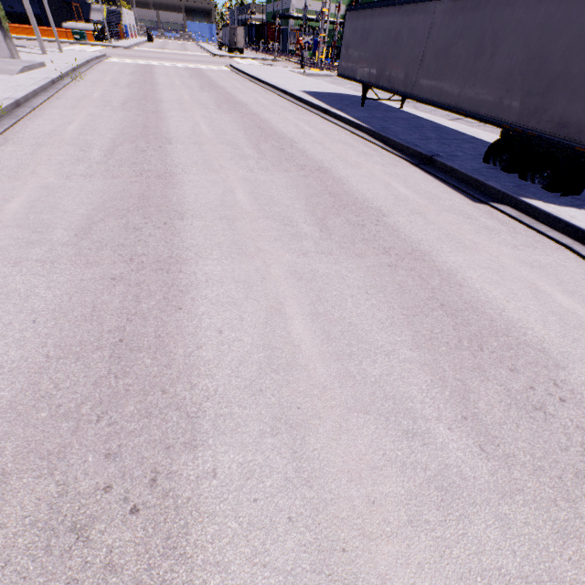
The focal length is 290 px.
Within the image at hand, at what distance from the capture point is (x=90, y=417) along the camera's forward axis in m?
2.34

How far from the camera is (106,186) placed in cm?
567

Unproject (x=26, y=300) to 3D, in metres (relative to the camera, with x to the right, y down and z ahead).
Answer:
(-2.95, 0.09, 3.25)

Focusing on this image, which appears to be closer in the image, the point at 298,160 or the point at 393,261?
the point at 393,261

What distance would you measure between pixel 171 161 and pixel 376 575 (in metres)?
7.98

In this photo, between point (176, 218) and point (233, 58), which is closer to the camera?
point (176, 218)

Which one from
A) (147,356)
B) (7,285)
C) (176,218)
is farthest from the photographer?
(176,218)

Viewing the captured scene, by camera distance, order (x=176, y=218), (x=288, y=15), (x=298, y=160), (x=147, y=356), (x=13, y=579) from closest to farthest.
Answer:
(x=13, y=579) < (x=147, y=356) < (x=176, y=218) < (x=298, y=160) < (x=288, y=15)

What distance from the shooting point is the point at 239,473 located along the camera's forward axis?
6.97 feet

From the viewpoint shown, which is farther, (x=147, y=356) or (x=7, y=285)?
(x=7, y=285)

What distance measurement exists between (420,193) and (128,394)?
6887mm

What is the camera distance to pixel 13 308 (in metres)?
3.14

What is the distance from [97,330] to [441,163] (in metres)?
8.84

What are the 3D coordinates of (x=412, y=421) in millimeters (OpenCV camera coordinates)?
(1038, 1117, 2525)

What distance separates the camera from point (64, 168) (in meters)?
6.20

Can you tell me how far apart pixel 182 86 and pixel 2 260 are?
57.5ft

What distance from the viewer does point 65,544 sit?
1.76 m

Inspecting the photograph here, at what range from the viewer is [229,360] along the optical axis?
9.37 ft

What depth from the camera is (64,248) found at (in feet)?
13.3

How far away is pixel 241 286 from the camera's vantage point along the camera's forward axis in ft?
12.2

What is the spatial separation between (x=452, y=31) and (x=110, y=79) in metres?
17.4

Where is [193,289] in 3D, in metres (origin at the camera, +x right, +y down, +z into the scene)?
(-1.22, -0.04, 3.61)

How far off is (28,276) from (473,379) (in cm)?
516
